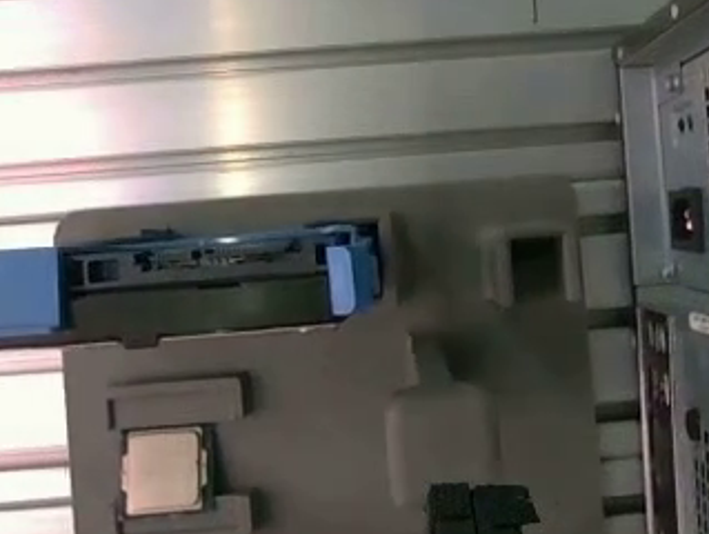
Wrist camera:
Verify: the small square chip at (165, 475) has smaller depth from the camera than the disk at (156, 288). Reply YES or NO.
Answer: NO.
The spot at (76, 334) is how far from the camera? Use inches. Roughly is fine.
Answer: 9 inches.
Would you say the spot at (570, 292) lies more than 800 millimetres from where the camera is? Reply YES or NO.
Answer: NO.
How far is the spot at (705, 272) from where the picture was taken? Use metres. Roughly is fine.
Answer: 0.32 metres.
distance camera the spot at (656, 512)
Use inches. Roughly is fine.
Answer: 14 inches.
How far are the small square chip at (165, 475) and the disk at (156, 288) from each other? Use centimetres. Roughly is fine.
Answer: 16 centimetres.
